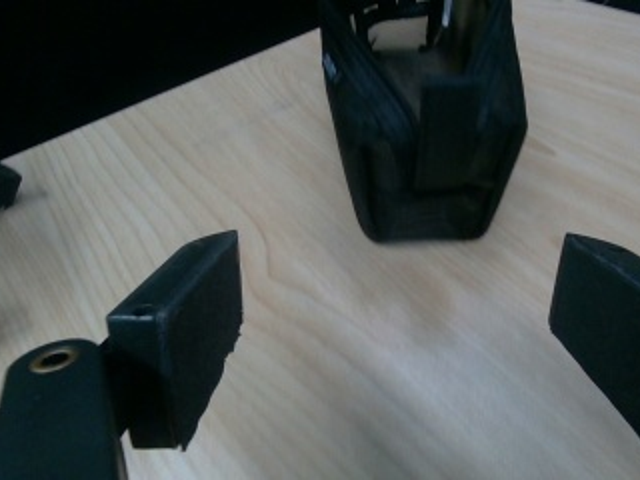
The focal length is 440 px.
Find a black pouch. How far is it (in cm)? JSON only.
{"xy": [427, 101], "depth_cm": 13.9}
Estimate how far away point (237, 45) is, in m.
0.417
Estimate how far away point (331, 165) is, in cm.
24.4
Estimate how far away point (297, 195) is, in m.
0.230
